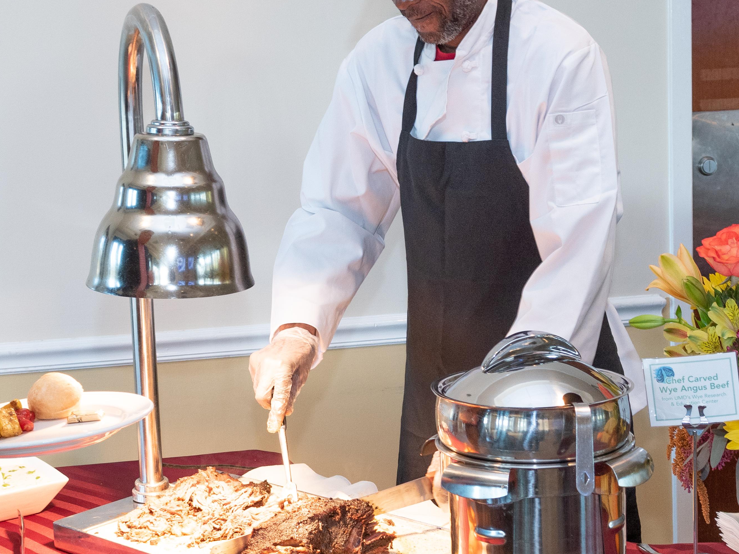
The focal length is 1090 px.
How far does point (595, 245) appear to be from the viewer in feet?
6.96

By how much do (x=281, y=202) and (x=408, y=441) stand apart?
0.83m

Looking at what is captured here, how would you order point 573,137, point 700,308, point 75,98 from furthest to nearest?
point 75,98
point 573,137
point 700,308

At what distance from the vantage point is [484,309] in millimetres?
2398

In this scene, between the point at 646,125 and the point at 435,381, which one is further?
the point at 646,125

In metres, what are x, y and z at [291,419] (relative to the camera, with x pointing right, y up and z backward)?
(-0.22, -0.41, -3.11)

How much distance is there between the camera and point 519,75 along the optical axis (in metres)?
2.27

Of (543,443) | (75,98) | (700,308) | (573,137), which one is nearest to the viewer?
(543,443)

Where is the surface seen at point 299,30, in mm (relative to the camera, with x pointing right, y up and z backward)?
(-193, 673, -2986)

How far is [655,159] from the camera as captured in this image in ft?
10.7

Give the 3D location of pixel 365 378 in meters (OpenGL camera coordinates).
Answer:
(-0.01, -0.29, -3.16)

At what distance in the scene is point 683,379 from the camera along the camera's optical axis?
1404 millimetres

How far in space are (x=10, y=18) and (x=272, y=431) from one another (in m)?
1.40

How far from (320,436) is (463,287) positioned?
0.92 metres

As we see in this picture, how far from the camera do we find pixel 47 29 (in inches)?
109

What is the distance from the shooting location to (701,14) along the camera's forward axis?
3.23 metres

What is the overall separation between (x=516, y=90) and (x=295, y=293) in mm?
619

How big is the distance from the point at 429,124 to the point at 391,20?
0.29 meters

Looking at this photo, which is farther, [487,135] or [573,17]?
[573,17]

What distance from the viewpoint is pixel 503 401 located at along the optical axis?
1301 millimetres

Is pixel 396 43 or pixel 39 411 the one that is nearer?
pixel 39 411

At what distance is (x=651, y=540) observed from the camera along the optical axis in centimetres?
335

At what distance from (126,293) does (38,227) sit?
1293mm
